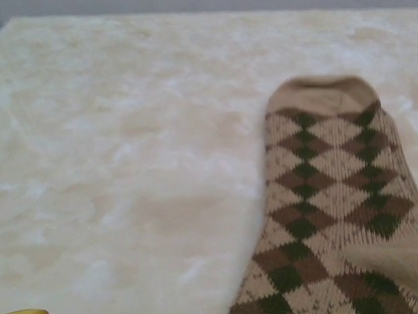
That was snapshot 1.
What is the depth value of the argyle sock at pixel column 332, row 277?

17.0 cm.

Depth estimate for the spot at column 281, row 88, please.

28.1 cm.

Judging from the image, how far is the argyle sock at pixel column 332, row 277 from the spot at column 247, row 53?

23.6 cm.

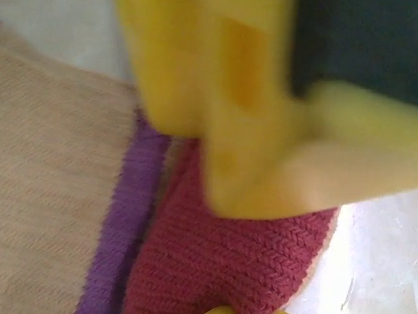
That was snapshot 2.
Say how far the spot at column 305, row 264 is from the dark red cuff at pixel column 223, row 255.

1.8 cm.

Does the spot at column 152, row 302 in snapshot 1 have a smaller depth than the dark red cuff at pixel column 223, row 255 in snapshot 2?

No.

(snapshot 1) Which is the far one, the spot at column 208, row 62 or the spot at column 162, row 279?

The spot at column 208, row 62.

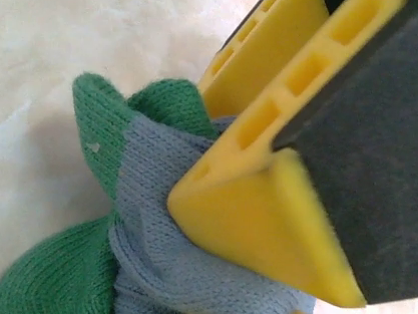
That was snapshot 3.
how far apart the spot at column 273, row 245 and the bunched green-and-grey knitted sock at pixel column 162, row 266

2.9 cm.

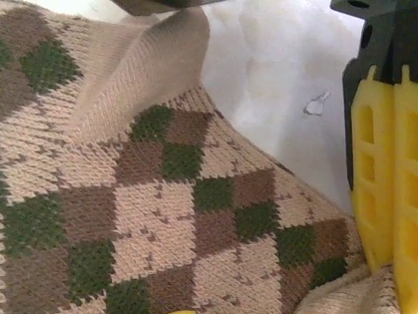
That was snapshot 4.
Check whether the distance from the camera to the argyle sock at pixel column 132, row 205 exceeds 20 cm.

No.

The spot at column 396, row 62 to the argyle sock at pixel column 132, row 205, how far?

7.0 cm.

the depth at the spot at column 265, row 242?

10.6 cm.

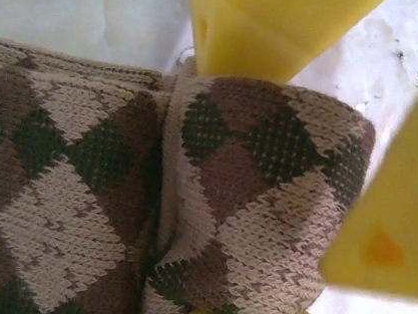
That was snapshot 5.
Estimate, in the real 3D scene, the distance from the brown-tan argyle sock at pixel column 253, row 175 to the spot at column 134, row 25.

7.6 cm.

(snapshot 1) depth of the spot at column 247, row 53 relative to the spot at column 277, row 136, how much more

10.5 cm.

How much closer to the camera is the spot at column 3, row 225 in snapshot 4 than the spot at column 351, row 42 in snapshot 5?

7.4 cm.

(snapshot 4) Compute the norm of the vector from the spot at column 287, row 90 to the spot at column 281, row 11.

4.3 cm.

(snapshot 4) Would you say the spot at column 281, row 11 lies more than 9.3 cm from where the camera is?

Yes.

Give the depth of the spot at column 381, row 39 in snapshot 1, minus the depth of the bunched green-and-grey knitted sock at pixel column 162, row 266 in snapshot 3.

26.9 cm.

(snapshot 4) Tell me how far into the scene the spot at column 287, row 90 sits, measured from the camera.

14.9 cm.

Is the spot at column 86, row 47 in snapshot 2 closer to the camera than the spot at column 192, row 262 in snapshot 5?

No.

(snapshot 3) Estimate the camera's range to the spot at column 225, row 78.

11.5 cm.

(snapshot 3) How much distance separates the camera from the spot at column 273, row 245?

6.8 cm.

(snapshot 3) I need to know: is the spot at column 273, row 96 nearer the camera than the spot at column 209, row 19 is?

Yes.

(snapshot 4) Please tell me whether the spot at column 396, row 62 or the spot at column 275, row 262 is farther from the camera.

The spot at column 275, row 262.

